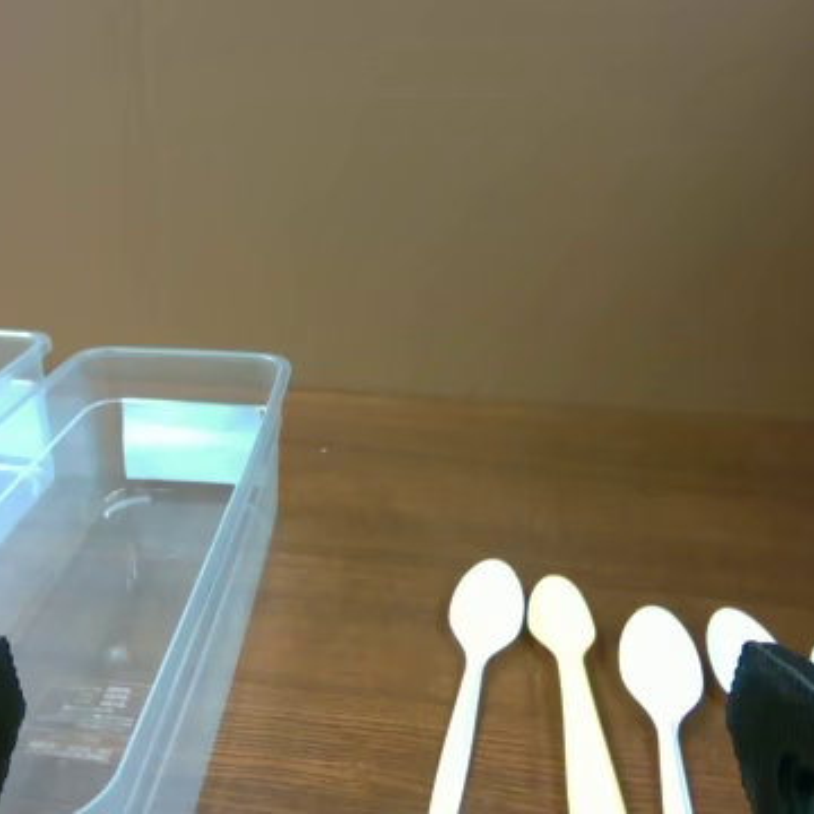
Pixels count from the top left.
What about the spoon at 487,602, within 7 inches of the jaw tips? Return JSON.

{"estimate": false}

